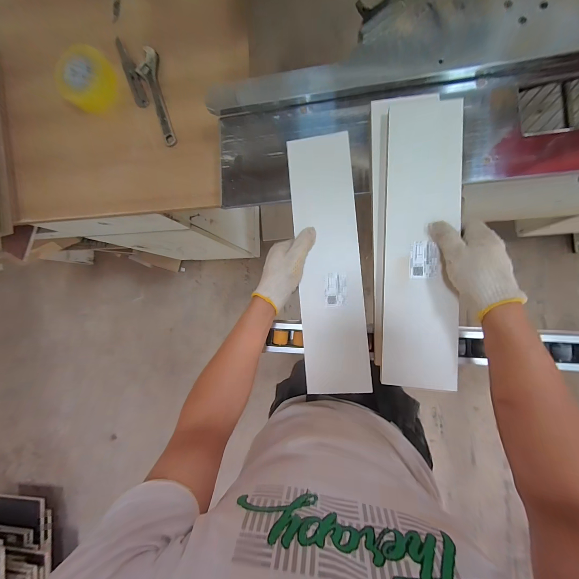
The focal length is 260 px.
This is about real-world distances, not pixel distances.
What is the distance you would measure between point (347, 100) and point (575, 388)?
1710 mm

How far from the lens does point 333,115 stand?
1.583ft

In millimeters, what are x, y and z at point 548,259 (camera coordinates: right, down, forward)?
(1322, -152, 1320)

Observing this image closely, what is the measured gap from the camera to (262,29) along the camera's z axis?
4.646ft

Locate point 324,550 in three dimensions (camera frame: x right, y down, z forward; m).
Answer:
(0.026, 0.193, 0.192)

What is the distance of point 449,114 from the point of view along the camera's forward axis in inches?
16.07

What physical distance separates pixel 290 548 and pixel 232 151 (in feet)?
1.859

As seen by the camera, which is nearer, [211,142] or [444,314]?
[444,314]

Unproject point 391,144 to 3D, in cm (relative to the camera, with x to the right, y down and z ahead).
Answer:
(16.8, -23.9, 42.6)

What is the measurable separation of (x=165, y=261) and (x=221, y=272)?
387 millimetres

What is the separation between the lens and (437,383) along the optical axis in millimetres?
393

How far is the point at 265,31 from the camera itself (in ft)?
4.666

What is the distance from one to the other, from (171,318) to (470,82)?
5.814 feet

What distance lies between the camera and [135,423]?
1777 millimetres

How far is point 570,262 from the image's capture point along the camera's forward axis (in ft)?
4.226

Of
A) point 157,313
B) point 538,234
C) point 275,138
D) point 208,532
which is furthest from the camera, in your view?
point 157,313

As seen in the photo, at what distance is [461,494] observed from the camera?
1.250m

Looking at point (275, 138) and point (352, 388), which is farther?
point (275, 138)

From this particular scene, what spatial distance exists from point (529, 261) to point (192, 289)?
190.4cm

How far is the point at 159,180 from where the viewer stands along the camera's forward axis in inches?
23.38

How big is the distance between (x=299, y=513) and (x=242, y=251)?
1.045m

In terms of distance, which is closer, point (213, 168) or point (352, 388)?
point (352, 388)

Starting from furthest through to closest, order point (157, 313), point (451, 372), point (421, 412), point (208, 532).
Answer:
1. point (157, 313)
2. point (421, 412)
3. point (451, 372)
4. point (208, 532)
